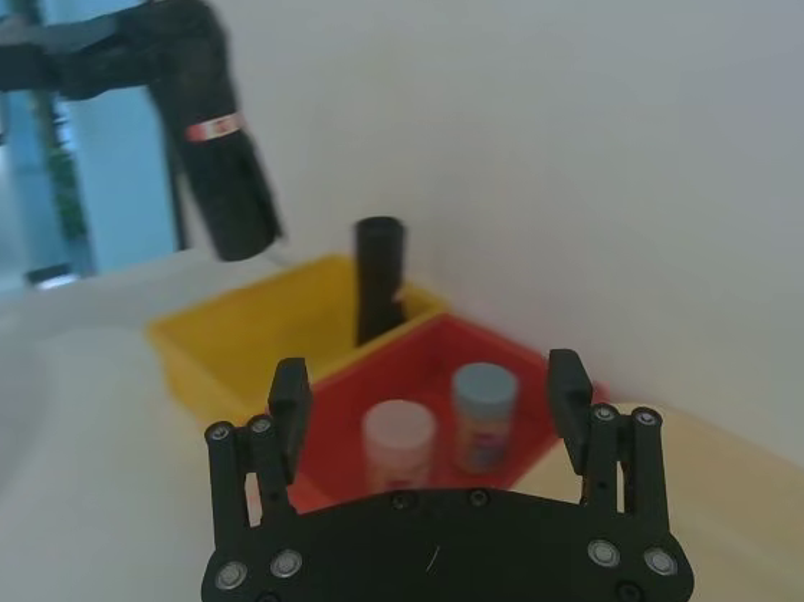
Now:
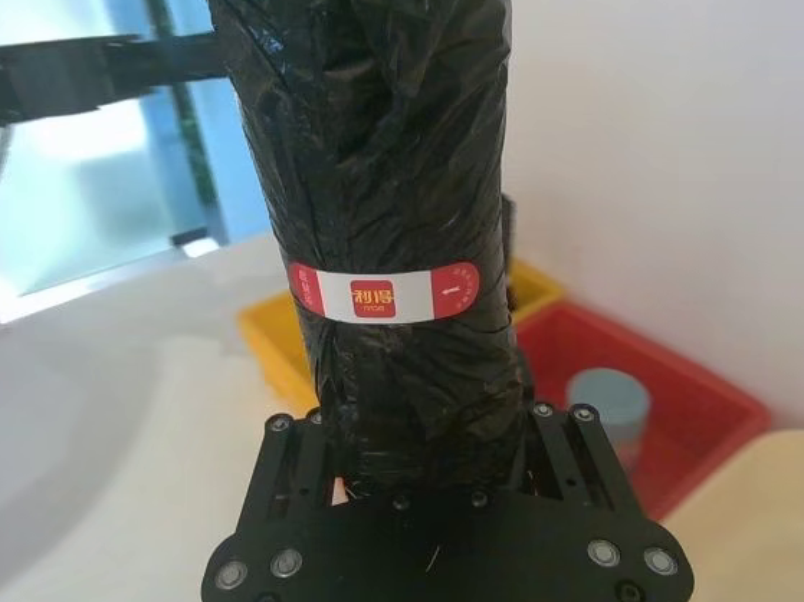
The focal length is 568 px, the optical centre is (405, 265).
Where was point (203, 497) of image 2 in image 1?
[113, 500]
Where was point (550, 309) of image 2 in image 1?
[435, 320]
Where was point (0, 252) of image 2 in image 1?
out of view
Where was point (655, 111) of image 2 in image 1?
[517, 154]
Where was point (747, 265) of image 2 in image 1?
[586, 274]
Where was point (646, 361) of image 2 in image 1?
[514, 357]
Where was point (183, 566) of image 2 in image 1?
[96, 563]
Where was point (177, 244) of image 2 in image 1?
[33, 281]
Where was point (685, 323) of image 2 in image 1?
[543, 325]
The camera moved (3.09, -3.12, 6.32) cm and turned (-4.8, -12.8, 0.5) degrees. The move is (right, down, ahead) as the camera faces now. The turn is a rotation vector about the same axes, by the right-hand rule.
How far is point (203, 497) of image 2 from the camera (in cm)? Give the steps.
In image 1: (113, 500)
Lens distortion: small
Corrected for the turn = (113, 500) rotated by (4.8, 12.8, -0.5) degrees = (267, 431)
Shift in y = 431 − 497 = -66 px
Pixels from centre = 431 − 265 = 166 px
Depth = (focal length × move down − pixels from centre × move ahead) ÷ shift = (568 × (-3.12) − 166 × 6.32) ÷ (-66) = (-1772.16 − 1049.12) ÷ (-66) = -2821.28 ÷ (-66) = 42.7 cm
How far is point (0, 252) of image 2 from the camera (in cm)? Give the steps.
In image 1: out of view, so can't triangulate
Depth ≈ 209.6 cm
